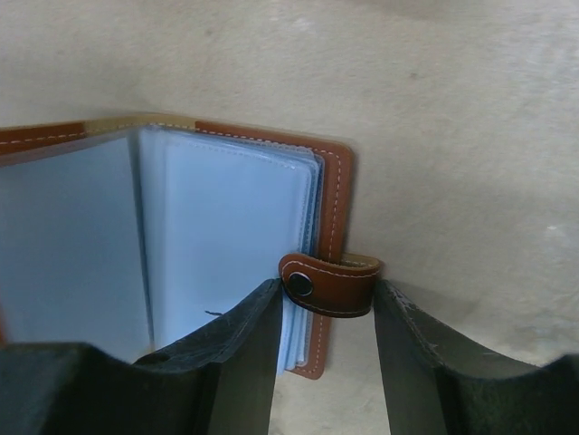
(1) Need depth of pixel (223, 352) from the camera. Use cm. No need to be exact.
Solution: 8 cm
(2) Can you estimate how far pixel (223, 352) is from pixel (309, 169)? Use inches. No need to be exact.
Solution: 3 in
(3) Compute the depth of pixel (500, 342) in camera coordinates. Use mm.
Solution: 141 mm
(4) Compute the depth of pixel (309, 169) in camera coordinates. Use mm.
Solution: 133 mm
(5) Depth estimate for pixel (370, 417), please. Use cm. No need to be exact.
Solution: 18 cm
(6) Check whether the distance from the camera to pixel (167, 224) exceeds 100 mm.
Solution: yes
